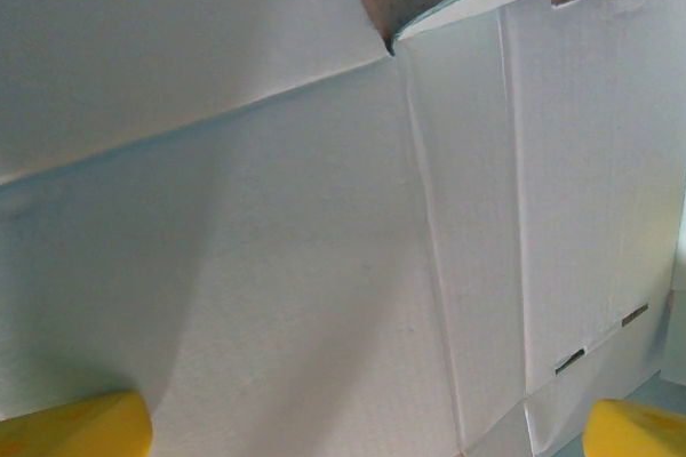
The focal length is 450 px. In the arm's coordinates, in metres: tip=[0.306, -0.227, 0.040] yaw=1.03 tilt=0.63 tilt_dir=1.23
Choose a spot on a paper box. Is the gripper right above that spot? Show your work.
Paper box: pixel (357, 261)
Spot straight below the gripper: (297, 355)
Offset right in the picture ≈ 0.019 m
Offset up in the picture ≈ 0.022 m
Picture right, in the arm's axes = (cos(yaw), sin(yaw)) = (cos(1.03), sin(1.03)) = (0.515, 0.857)
Picture up, in the arm's axes = (-sin(yaw), cos(yaw)) = (-0.857, 0.515)
Move = offset right × picture right + offset up × picture up = 0.019 × (0.515, 0.857) + 0.022 × (-0.857, 0.515) = (-0.009, 0.028) m
New position = tip + move = (0.306, -0.227) + (-0.009, 0.028) = (0.297, -0.199) m
Distance to move = √((-0.009)² + 0.028²) = 0.029 m
Lined up (within 0.02 m)? 0.029 ≥ 0.02, so no
